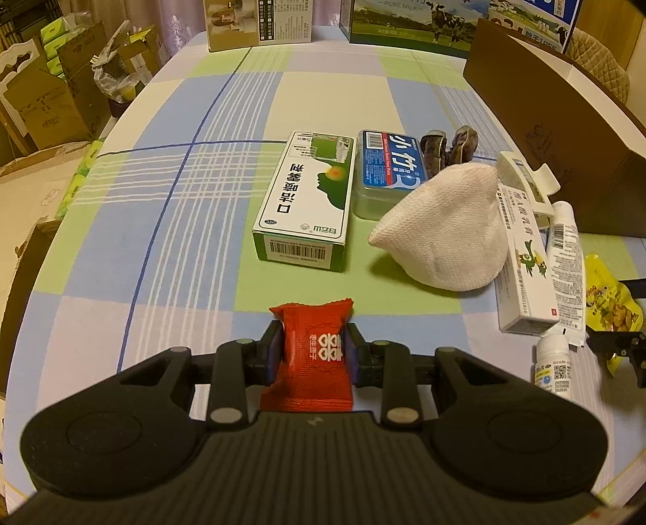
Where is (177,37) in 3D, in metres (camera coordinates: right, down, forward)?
(-0.676, -1.063, 1.045)

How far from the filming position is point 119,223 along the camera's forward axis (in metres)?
0.21

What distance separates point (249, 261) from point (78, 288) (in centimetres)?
14.3

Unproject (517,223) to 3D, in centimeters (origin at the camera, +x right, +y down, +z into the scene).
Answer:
(15.5, -2.7, 19.6)

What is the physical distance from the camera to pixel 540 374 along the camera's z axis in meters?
0.14

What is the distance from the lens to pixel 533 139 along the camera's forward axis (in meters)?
0.27

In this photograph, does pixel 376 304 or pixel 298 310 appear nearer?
pixel 298 310

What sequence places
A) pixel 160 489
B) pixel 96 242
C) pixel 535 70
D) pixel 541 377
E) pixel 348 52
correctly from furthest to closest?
pixel 348 52, pixel 535 70, pixel 96 242, pixel 541 377, pixel 160 489

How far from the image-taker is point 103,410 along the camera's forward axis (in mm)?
51

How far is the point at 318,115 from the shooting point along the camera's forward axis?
29.8 centimetres

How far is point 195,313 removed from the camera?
0.18m

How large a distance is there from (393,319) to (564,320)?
14.7 cm

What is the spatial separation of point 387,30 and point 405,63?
0.317 feet

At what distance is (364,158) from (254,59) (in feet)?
1.02

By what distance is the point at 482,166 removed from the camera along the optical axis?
5.99 inches

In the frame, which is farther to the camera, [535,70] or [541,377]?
[535,70]

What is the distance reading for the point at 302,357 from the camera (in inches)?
5.42

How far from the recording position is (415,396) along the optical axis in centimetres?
6.7

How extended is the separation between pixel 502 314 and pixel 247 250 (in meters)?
0.18

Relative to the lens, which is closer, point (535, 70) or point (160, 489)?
point (160, 489)

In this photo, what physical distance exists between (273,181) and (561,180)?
0.29m

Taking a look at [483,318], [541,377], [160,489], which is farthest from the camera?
[483,318]

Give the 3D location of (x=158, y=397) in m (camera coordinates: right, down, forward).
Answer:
(-0.039, 0.034, 0.061)
